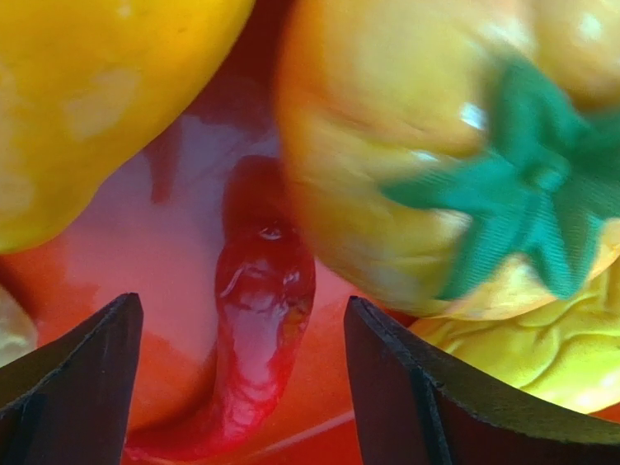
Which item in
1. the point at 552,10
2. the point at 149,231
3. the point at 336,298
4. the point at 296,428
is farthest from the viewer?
the point at 296,428

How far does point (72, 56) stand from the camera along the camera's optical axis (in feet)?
0.24

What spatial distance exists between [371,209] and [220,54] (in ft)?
0.12

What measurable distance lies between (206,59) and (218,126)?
0.186 ft

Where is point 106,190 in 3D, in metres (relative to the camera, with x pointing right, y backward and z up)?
(-0.061, -0.154, 0.013)

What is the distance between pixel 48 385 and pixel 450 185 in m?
0.07

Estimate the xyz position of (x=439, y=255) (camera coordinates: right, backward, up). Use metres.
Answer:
(0.021, -0.093, -0.004)

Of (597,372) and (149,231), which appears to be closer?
(597,372)

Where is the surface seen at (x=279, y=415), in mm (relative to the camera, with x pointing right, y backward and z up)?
(-15, -239, -83)

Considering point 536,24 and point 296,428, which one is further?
point 296,428

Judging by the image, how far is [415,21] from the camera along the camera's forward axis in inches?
3.06

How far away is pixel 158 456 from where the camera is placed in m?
0.24

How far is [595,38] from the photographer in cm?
7.7

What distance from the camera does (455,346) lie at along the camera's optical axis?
0.16 meters

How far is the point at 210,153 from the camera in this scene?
14.9cm

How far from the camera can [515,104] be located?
0.08m

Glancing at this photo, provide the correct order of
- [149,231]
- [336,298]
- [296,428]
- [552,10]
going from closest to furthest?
[552,10], [149,231], [336,298], [296,428]

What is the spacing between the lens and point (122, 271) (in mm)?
176

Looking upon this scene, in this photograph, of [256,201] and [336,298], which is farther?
[336,298]

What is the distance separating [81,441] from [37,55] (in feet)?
0.21

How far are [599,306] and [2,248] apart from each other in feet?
0.47

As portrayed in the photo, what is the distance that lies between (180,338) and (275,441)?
8.5 cm

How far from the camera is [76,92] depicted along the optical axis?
0.259ft
